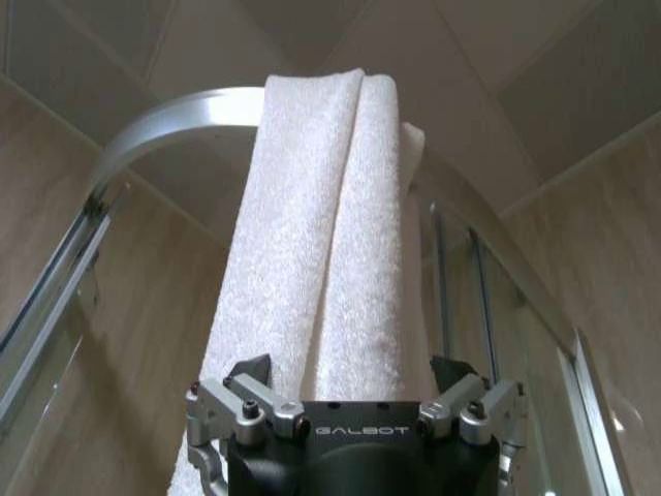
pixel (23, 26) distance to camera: 862 millimeters.
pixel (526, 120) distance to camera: 878 millimeters.
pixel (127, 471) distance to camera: 851 millimeters.
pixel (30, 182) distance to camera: 883 millimeters.
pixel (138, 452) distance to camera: 880 millimeters.
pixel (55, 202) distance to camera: 907 millimeters.
